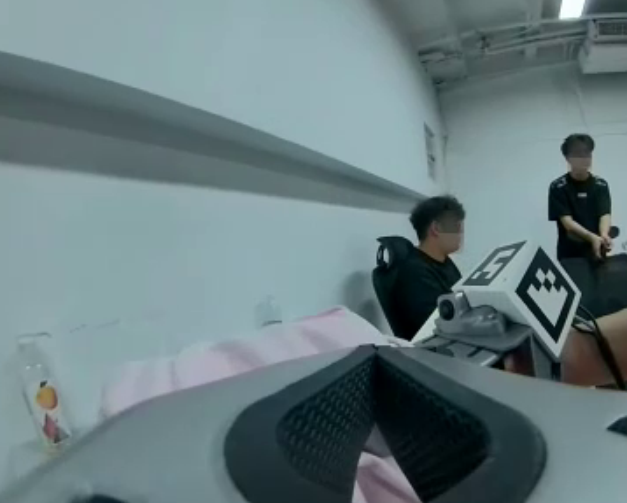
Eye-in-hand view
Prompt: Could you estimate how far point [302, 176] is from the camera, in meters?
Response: 1.106 m from the camera.

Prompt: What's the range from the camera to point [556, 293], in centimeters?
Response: 13.3 cm, roughly.

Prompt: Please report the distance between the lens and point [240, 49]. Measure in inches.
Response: Roughly 25.3 in.

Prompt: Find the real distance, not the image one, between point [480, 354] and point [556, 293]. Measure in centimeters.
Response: roughly 7.2 cm

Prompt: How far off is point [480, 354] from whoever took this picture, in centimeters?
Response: 13.7 cm.

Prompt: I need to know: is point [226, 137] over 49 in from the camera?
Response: No.

